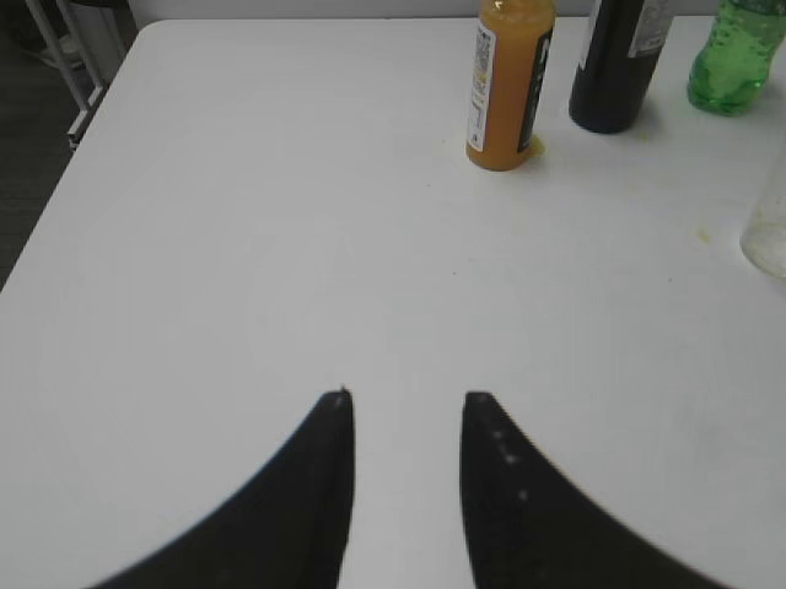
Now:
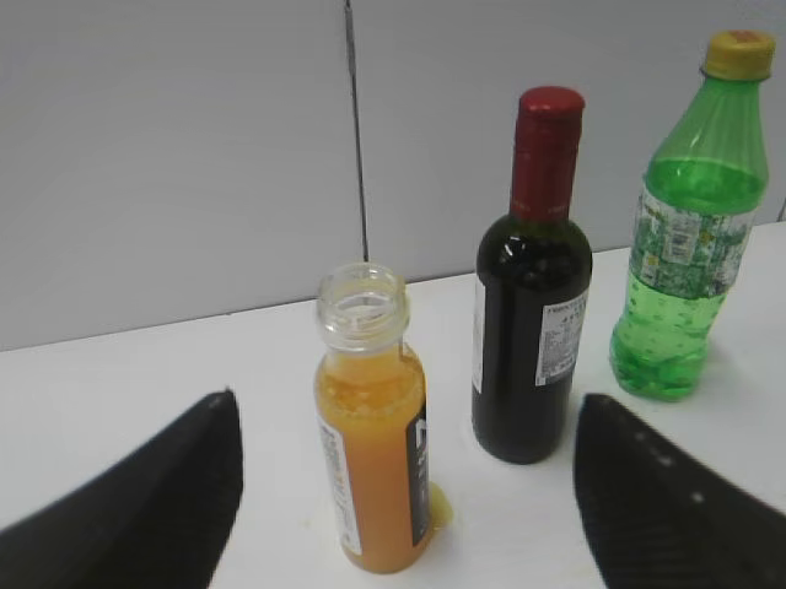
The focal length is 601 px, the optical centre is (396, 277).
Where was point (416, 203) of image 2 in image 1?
out of view
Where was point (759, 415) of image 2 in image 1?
out of view
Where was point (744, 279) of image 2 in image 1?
out of view
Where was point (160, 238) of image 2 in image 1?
out of view
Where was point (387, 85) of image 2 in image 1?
out of view
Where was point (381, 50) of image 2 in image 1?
out of view
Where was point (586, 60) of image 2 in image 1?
out of view
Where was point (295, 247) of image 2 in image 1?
out of view
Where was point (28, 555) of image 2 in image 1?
on the gripper
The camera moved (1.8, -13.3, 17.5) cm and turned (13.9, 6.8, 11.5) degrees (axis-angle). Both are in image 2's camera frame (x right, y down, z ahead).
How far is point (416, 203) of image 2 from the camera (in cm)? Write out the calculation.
Same point in image 1: out of view, so can't triangulate
Depth ≈ 48.2 cm
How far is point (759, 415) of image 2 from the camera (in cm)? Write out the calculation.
Same point in image 1: out of view, so can't triangulate
Depth ≈ 39.8 cm
